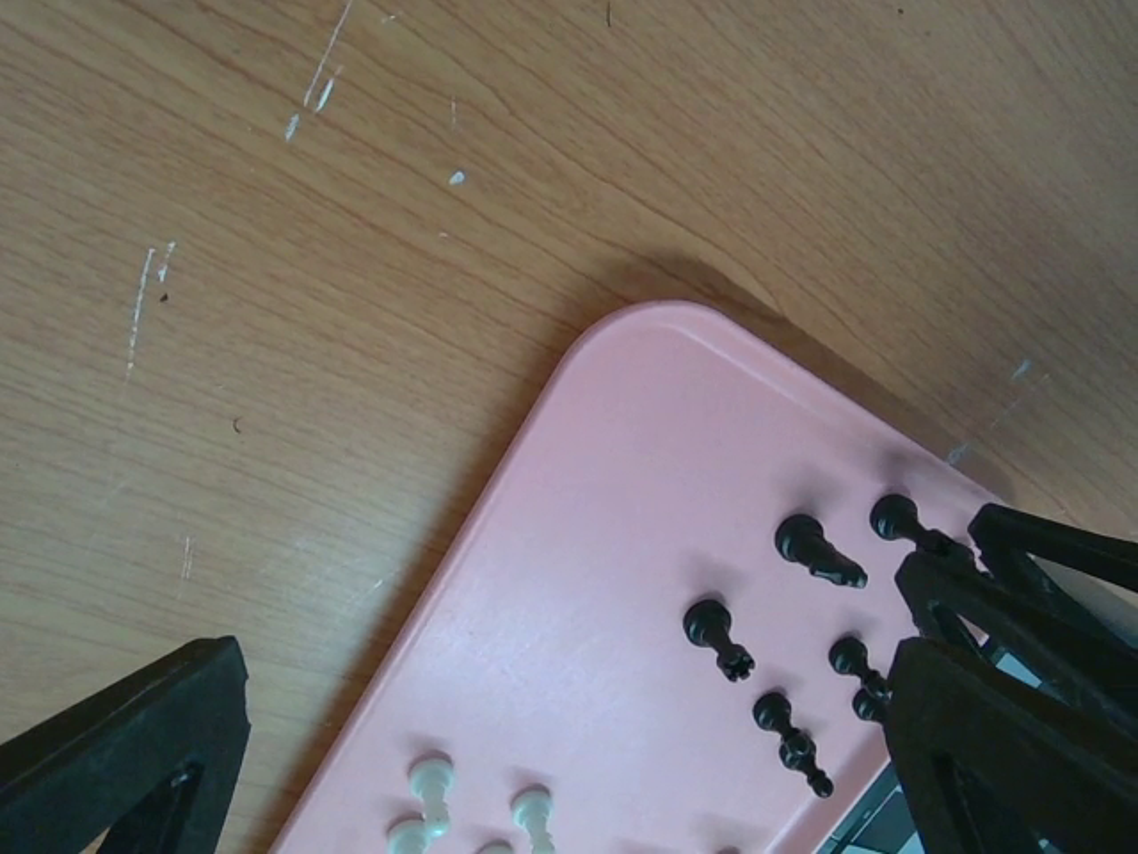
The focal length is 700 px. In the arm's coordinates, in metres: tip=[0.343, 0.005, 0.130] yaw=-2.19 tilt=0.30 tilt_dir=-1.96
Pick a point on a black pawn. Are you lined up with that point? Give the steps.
Black pawn: at (772, 710)
Going straight down, the gripper lands at: (451, 411)
Gap right in the picture ≈ 0.117 m
Gap up in the picture ≈ -0.134 m
Picture right, in the arm's axes = (cos(yaw), sin(yaw)) = (cos(-2.19), sin(-2.19)) = (-0.580, -0.814)
Picture up, in the arm's axes = (-sin(yaw), cos(yaw)) = (0.814, -0.580)
Move = gap right × picture right + gap up × picture up = 0.117 × (-0.580, -0.814) + (-0.134) × (0.814, -0.580) = (-0.177, -0.018) m
New position = tip + move = (0.343, 0.005) + (-0.177, -0.018) = (0.166, -0.013) m
Length of the move = √((-0.177)² + (-0.018)²) = 0.178 m
Lined up (within 0.02 m)? 0.178 ≥ 0.02, so no
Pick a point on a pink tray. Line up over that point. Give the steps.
Pink tray: at (543, 666)
Going straight down, the gripper lands at: (451, 411)
Gap right in the picture ≈ 0.025 m
Gap up in the picture ≈ -0.095 m
Picture right, in the arm's axes = (cos(yaw), sin(yaw)) = (cos(-2.19), sin(-2.19)) = (-0.580, -0.814)
Picture up, in the arm's axes = (-sin(yaw), cos(yaw)) = (0.814, -0.580)
Move = gap right × picture right + gap up × picture up = 0.025 × (-0.580, -0.814) + (-0.095) × (0.814, -0.580) = (-0.092, 0.035) m
New position = tip + move = (0.343, 0.005) + (-0.092, 0.035) = (0.251, 0.040) m
Length of the move = √((-0.092)² + 0.035²) = 0.098 m
Lined up before moving (within 0.02 m)? 0.098 ≥ 0.02, so no
